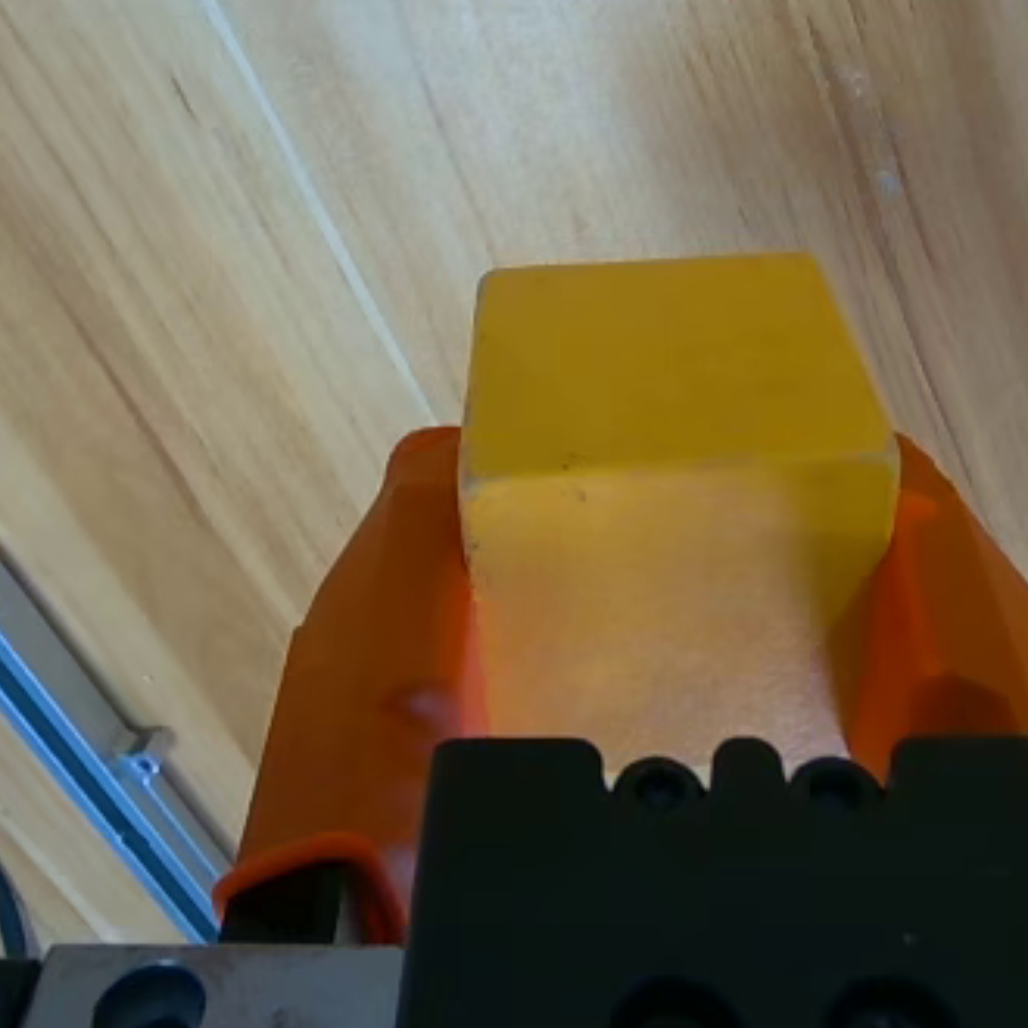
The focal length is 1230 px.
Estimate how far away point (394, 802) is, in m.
0.09
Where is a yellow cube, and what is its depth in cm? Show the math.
Location: (677, 456)
Endpoints: (462, 524), (894, 501)
Span in pixels = √((894 − 462)² + (524 − 501)²) = 433 px
Real span ≈ 4.1 cm
Depth = focal length × real span ÷ span in pixels = 1230 × 4.1 ÷ 433 = 11.6 cm
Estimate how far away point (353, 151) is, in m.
0.23
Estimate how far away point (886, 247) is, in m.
0.22
